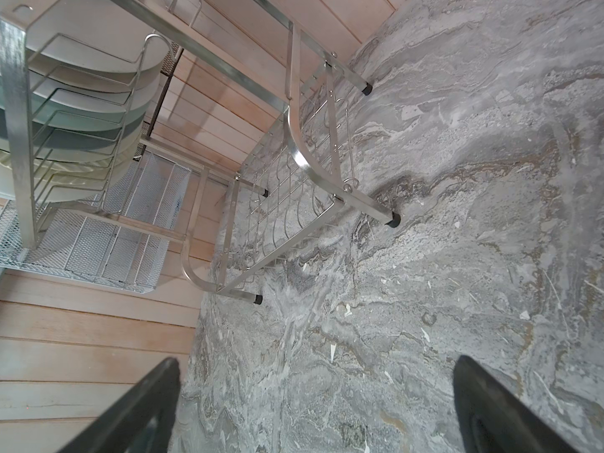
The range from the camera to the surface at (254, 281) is 570 mm.
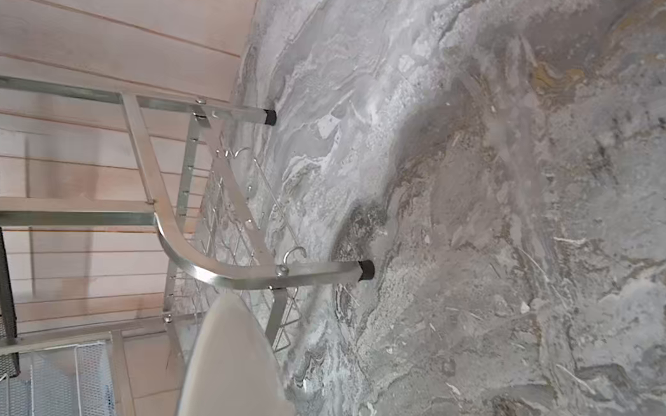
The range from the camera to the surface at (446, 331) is 282 mm.
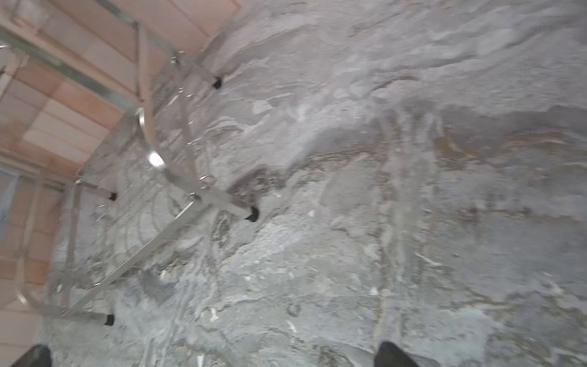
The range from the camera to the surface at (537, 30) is 284 mm.
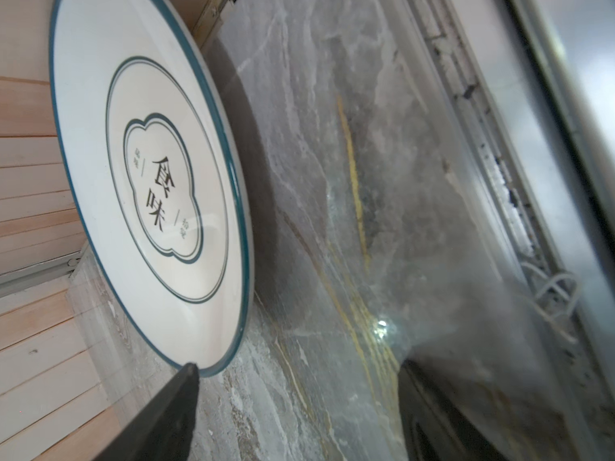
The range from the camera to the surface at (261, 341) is 146 mm.
